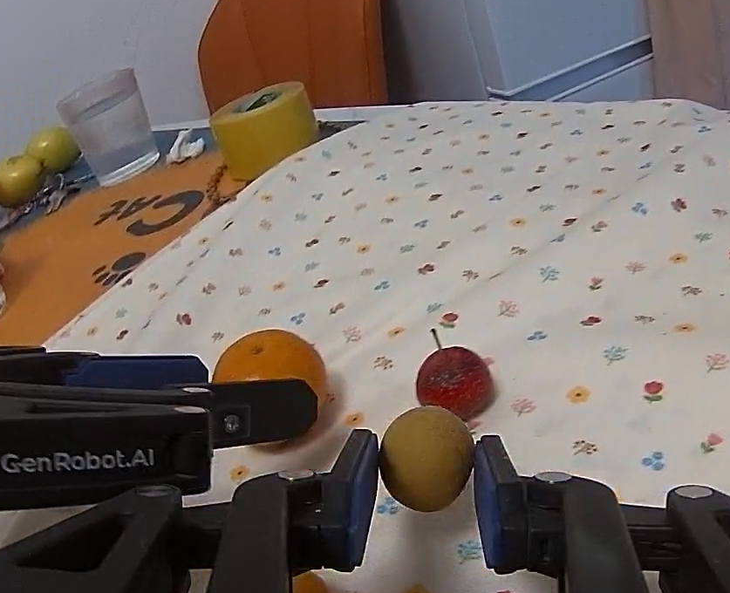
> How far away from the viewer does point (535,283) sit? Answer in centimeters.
26.1cm
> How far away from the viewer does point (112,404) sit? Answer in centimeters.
14.0cm
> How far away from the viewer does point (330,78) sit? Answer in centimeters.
105.3cm
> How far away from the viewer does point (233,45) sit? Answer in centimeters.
118.2cm
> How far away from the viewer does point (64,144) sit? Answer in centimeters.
73.5cm
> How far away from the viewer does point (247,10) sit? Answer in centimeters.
116.1cm
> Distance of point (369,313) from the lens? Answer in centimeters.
28.5cm
